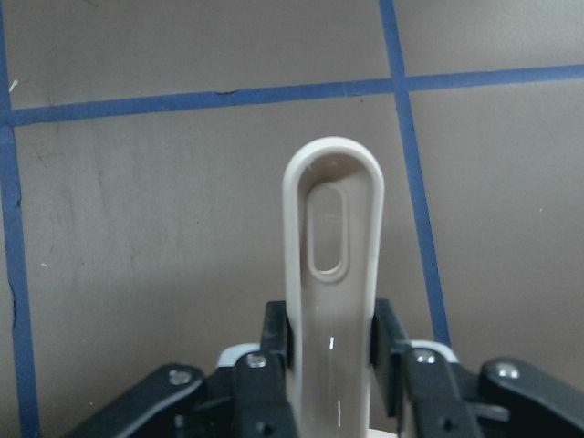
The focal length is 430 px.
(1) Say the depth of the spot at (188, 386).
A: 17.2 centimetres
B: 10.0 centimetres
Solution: B
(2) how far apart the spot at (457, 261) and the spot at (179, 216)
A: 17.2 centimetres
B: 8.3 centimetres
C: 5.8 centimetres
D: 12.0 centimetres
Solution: A
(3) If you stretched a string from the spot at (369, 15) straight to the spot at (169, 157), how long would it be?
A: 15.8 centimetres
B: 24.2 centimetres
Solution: A
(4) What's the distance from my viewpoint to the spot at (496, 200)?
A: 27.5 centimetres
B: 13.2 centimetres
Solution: A
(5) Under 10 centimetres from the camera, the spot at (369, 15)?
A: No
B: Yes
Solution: A
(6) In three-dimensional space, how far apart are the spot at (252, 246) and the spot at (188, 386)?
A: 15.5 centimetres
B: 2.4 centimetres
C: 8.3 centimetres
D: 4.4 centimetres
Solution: A
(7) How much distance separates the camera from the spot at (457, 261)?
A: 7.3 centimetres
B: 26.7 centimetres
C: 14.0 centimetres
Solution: B
